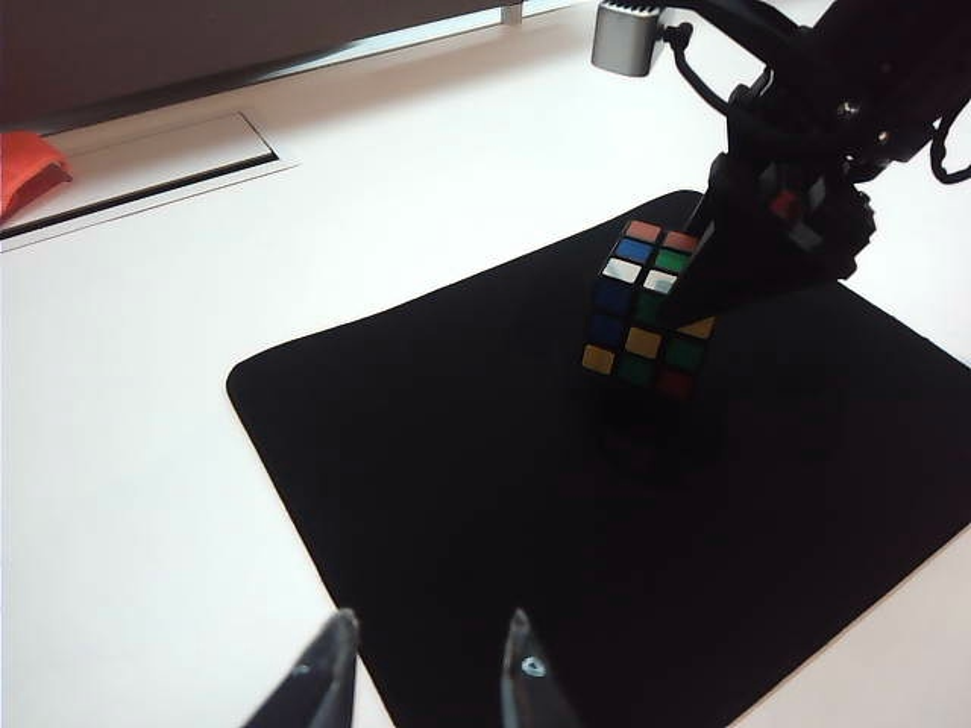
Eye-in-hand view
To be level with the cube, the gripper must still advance 24.5 centimeters.
